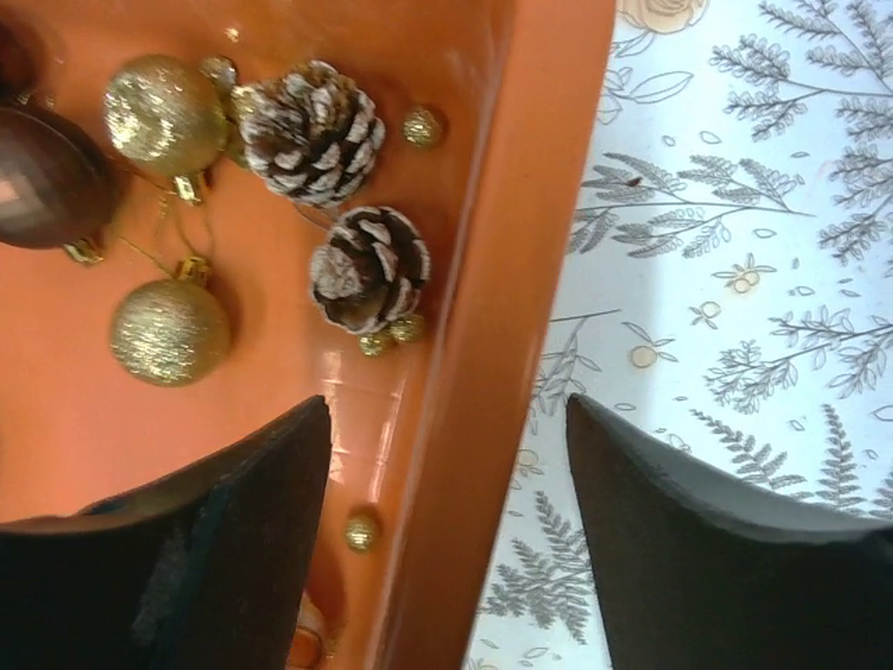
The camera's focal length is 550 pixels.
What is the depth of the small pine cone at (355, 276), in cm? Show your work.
Actual size ≈ 3.7 cm
Opposite edges: (317, 301), (419, 237)
Size in pixels = √((419 − 317)² + (301 − 237)²) = 120 px
Distance = focal length × actual size / size in pixels = 550 × 3.7 / 120 = 17.0 cm
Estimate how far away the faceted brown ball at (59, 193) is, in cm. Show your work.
Actual size ≈ 4.3 cm
Opposite edges: (59, 116), (59, 244)
Size in pixels = 244 − 116 = 128 px
Distance = focal length × actual size / size in pixels = 550 × 4.3 / 128 = 18.5 cm
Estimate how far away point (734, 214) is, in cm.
18.4
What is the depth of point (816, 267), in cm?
18.2
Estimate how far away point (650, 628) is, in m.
0.086
